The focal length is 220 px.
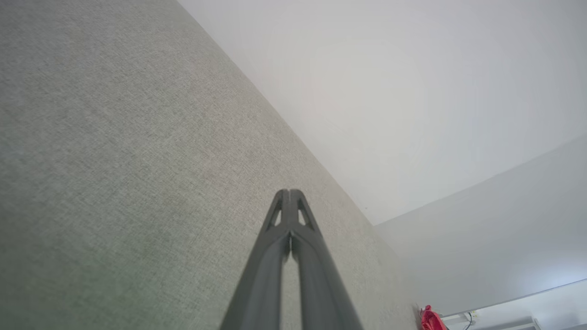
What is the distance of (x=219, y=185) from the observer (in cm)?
22.2

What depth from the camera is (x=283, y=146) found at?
377 millimetres

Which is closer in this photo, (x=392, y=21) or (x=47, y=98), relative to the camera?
(x=47, y=98)

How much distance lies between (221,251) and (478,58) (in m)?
0.678

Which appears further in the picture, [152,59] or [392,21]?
[392,21]

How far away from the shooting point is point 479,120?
23.59 inches

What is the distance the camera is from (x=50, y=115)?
13.9 centimetres

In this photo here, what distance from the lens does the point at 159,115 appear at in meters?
0.207

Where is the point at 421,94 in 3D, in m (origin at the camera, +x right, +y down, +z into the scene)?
(0.340, -0.214, 0.588)

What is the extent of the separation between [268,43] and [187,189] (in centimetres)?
51.2

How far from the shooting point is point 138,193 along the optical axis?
16.1 cm

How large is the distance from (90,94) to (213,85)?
16.0 centimetres

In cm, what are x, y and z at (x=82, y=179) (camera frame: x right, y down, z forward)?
(-13.6, 0.3, 13.9)

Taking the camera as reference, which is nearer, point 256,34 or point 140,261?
point 140,261

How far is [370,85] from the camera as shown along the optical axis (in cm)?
59.3

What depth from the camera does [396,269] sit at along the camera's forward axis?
53.5cm

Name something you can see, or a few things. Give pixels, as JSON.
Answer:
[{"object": "garment", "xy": [431, 319]}]

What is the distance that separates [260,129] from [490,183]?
79.6cm
